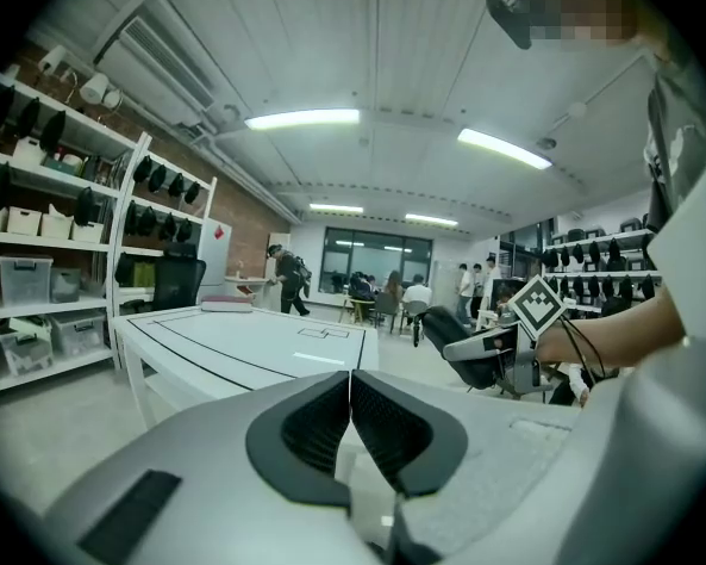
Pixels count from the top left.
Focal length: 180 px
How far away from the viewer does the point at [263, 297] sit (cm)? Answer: Roughly 360.5 cm from the viewpoint.
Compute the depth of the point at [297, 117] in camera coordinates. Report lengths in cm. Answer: The point at [297, 117] sits about 135.6 cm away.
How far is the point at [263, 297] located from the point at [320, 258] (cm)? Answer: Just about 189.1 cm.
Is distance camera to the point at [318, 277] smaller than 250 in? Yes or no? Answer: yes
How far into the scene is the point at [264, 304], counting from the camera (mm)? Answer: 3650 mm.
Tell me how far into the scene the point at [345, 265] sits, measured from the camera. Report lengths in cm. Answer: The camera is 483.7 cm from the point at [345, 265].
